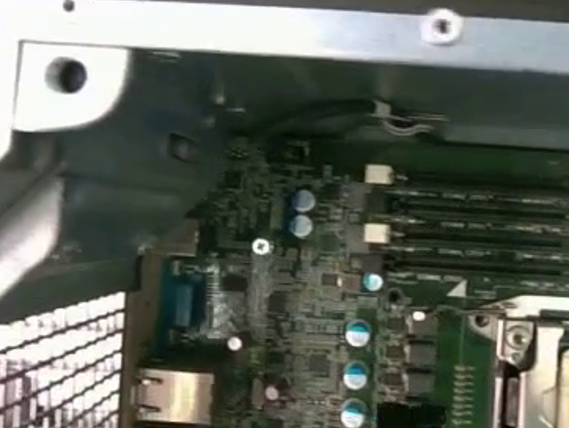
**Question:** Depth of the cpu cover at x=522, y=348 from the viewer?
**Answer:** 21.3 centimeters

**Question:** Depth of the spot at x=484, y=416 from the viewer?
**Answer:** 22.1 centimeters

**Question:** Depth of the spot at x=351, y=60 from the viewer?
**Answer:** 8.1 centimeters

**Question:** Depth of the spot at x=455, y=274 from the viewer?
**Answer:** 22.3 centimeters

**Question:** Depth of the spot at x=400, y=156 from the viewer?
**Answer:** 22.5 centimeters

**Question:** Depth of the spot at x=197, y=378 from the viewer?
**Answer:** 20.7 centimeters

